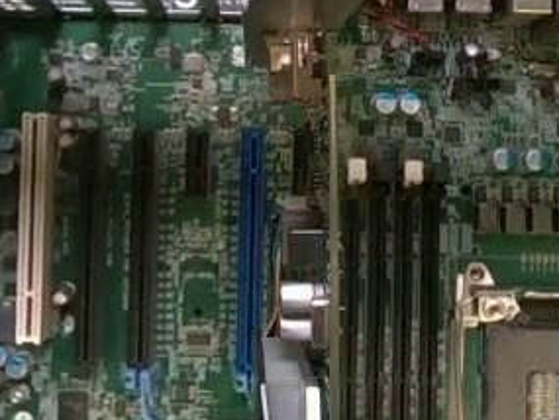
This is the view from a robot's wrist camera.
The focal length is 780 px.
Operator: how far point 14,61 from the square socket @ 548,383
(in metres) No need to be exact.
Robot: approx. 0.24 m
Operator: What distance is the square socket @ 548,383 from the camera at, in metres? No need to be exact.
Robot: approx. 0.31 m
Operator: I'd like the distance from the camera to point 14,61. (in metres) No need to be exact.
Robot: approx. 0.29 m
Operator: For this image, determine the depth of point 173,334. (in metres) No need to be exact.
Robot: approx. 0.30 m
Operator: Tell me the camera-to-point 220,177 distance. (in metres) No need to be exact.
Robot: approx. 0.30 m
